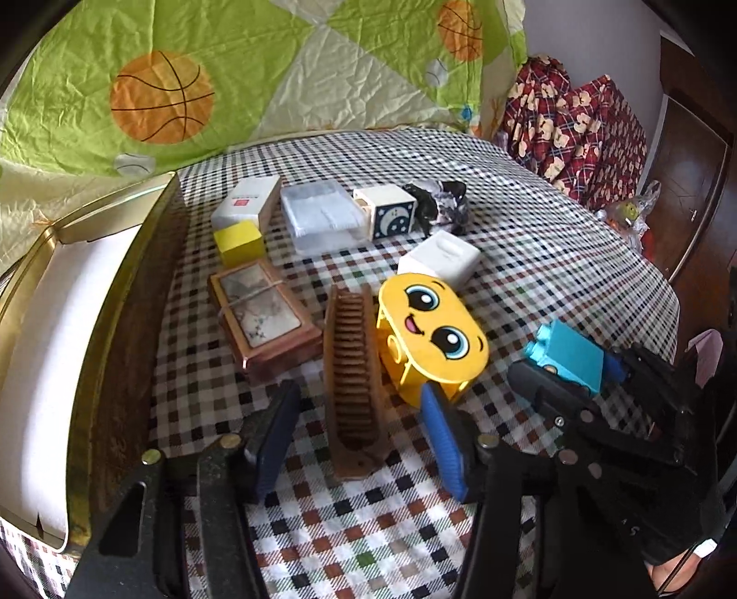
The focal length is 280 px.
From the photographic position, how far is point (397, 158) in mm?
351

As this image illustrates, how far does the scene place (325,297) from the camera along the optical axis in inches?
6.57

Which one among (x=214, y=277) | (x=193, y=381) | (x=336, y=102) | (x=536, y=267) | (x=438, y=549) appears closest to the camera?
(x=438, y=549)

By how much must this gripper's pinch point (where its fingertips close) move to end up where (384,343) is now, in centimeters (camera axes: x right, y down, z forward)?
(1.2, -2.1, 0.2)

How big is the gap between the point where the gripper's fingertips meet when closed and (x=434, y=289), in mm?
59

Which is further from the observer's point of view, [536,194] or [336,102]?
[336,102]

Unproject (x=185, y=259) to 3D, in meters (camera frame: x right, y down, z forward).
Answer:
(-0.137, -0.044, 0.188)

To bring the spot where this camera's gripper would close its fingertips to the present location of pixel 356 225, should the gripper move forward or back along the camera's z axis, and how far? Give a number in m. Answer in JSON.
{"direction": "forward", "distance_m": 0.057}

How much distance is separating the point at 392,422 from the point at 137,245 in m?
0.17

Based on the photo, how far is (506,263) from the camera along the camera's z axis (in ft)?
0.67

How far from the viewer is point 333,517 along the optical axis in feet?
0.29

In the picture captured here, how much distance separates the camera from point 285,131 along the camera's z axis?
14.74 inches

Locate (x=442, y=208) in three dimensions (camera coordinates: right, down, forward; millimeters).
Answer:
(62, -80, 195)

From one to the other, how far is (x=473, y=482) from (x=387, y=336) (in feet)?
0.25

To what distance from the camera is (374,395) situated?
113 millimetres

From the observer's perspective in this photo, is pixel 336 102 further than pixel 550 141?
No

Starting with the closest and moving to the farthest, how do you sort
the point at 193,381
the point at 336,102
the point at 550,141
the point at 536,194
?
the point at 193,381
the point at 536,194
the point at 336,102
the point at 550,141

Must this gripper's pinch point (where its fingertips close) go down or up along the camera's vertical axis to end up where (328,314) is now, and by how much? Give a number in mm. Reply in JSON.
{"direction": "up", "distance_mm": 35}

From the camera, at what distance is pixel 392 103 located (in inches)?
16.07

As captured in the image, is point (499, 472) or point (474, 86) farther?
point (474, 86)

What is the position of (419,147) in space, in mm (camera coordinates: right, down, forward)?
(95, -268, 386)

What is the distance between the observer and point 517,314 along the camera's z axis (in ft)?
0.54

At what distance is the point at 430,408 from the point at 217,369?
10.5 cm

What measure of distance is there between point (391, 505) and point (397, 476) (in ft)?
0.04

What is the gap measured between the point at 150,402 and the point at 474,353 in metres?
0.16

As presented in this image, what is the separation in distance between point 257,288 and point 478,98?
0.63m

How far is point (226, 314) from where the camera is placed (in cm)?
13.3
